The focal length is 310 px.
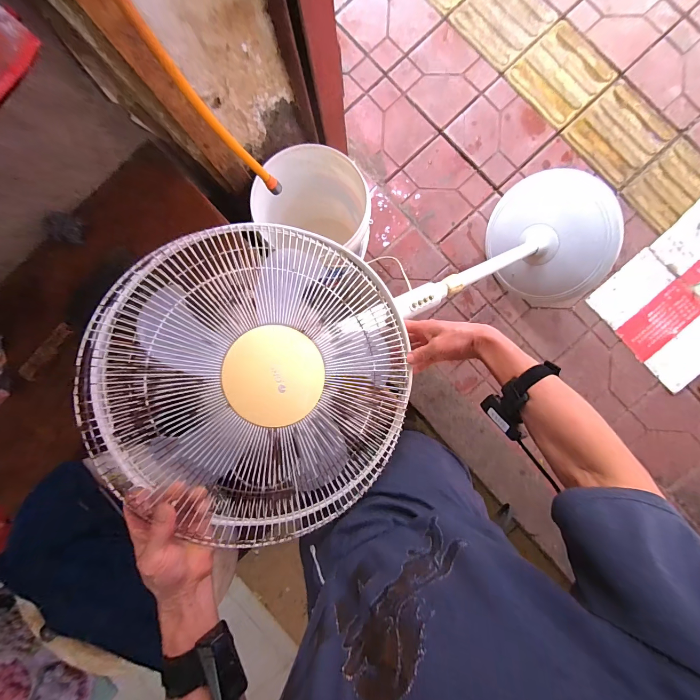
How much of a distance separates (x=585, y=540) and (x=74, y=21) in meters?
0.828

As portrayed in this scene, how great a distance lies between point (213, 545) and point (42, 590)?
20.20 inches

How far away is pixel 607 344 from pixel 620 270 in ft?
0.839

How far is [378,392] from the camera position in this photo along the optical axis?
17.31 inches

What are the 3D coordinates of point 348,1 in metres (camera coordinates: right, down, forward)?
(-0.005, -1.214, 1.089)

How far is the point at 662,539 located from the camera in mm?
232

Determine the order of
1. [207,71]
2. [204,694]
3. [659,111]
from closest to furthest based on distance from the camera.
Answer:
[204,694]
[207,71]
[659,111]

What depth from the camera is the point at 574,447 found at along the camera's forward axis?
346 millimetres

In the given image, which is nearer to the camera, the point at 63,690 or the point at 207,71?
the point at 207,71

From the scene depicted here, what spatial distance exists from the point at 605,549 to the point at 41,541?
878mm

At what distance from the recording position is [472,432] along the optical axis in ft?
3.609

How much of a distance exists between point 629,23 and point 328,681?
1.850 m

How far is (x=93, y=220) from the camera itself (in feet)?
2.301

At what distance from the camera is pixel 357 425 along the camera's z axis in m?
0.426

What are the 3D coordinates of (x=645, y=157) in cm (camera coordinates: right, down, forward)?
(100.8, -65.7, 106.4)

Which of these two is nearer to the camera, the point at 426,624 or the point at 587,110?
the point at 426,624

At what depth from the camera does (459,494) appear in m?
0.462

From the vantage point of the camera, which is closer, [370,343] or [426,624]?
[426,624]

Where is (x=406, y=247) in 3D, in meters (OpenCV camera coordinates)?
(0.205, -0.368, 1.126)

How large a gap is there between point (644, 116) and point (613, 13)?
355 mm

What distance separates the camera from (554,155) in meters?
1.085

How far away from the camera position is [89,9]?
0.382 meters

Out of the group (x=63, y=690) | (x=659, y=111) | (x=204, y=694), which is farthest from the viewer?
(x=659, y=111)
